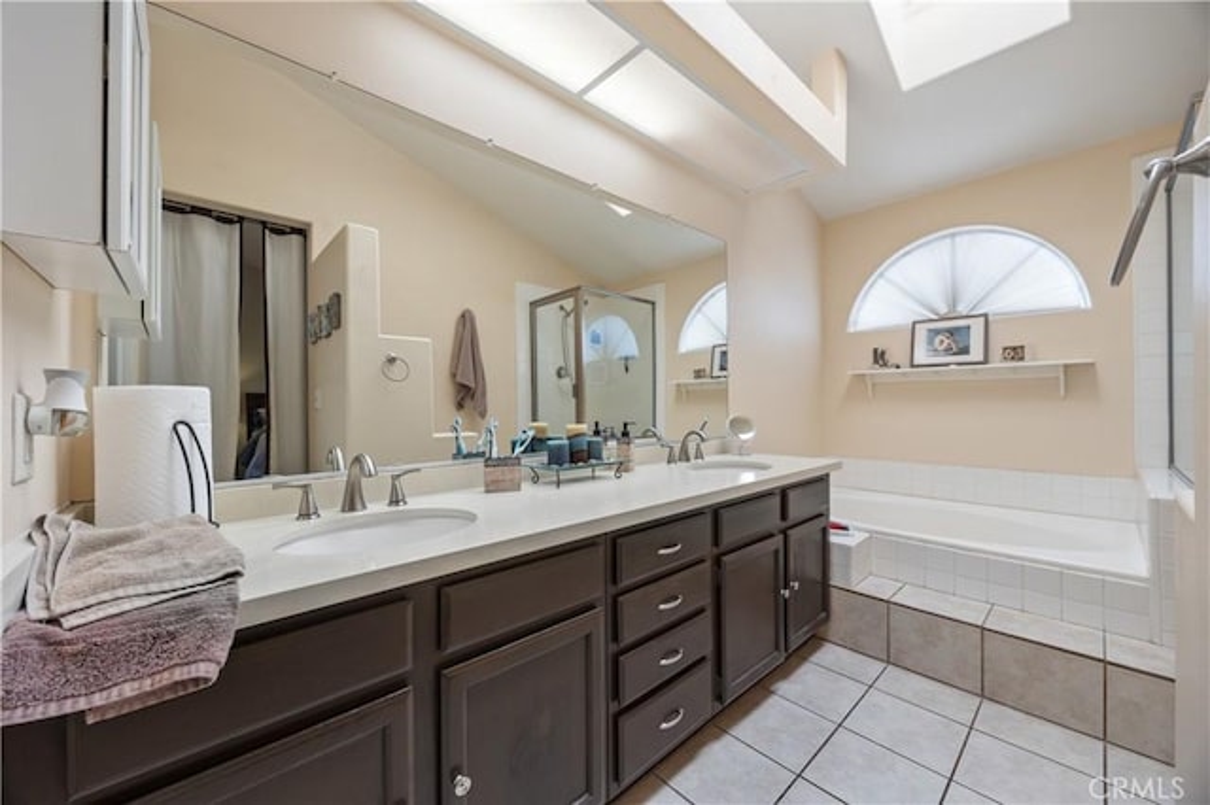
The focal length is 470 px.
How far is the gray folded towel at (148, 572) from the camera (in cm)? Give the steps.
Edges: (30, 572), (243, 573)
Physical span ≈ 29.5 cm
Span in pixels = sqrt((243 - 30)^2 + (573 - 572)^2) = 213 px
Depth = focal length * physical span / span in pixels = 470 * 29.5 / 213 = 65.1 cm
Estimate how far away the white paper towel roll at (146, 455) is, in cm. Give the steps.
Edges: (153, 385), (153, 520)
Physical span ≈ 26.5 cm
Span in pixels = 520 - 385 = 135 px
Depth = focal length * physical span / span in pixels = 470 * 26.5 / 135 = 92.3 cm
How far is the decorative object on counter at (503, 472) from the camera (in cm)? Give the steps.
Edges: (483, 474), (522, 474)
Physical span ≈ 13.1 cm
Span in pixels = 522 - 483 = 39 px
Depth = focal length * physical span / span in pixels = 470 * 13.1 / 39 = 157.9 cm
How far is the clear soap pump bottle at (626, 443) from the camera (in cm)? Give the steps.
Edges: (624, 421), (626, 472)
Physical span ≈ 22.2 cm
Span in pixels = sqrt((626 - 624)^2 + (472 - 421)^2) = 51 px
Depth = focal length * physical span / span in pixels = 470 * 22.2 / 51 = 204.6 cm
